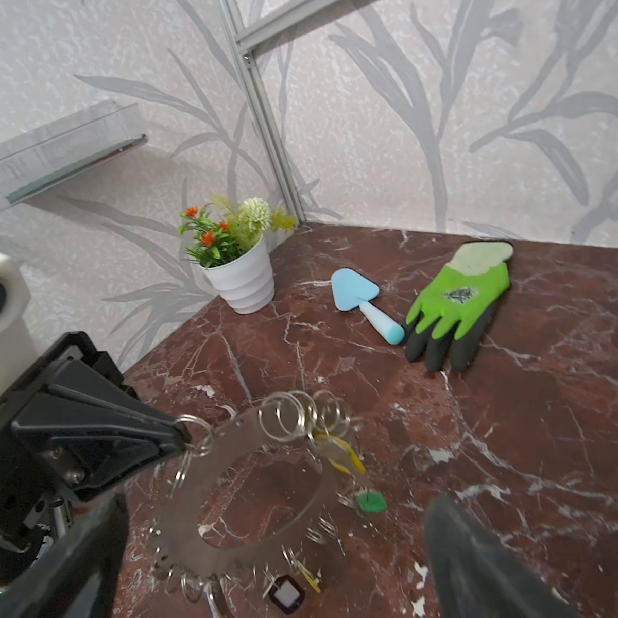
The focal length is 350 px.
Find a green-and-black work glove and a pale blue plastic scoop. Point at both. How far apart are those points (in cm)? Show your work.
Green-and-black work glove: at (454, 307), depth ≈ 45.9 cm
Pale blue plastic scoop: at (354, 290), depth ≈ 57.4 cm
Gap across the image ≈ 10.8 cm
Depth gap = 57.4 − 45.9 = 11.5 cm
Total distance = √(gap across the image² + depth gap²) = √(10.8² + 11.5²) = 15.8 cm
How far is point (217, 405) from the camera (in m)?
0.520
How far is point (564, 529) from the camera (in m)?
0.271
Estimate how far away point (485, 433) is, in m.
0.345
